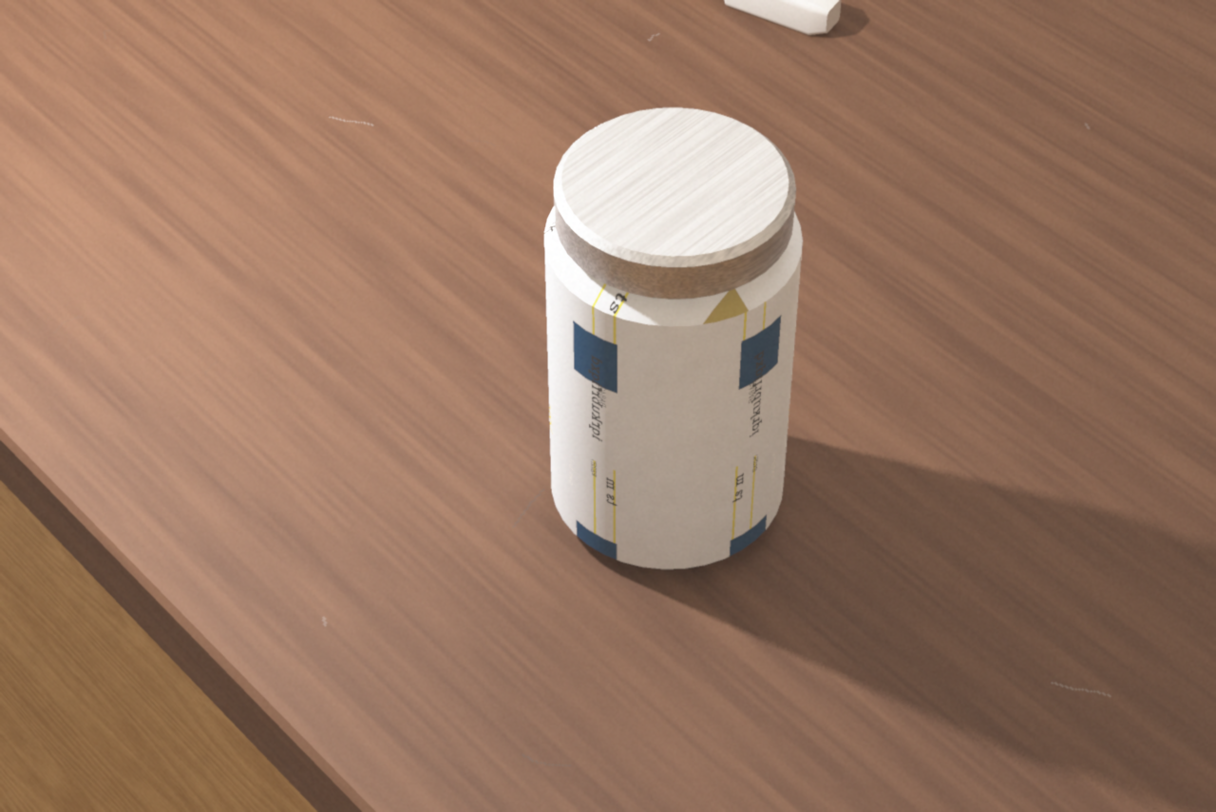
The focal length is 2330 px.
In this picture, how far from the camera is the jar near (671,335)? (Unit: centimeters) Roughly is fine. 60 centimeters
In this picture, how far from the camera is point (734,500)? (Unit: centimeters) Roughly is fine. 65 centimeters
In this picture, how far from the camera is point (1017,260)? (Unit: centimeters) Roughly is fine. 77 centimeters
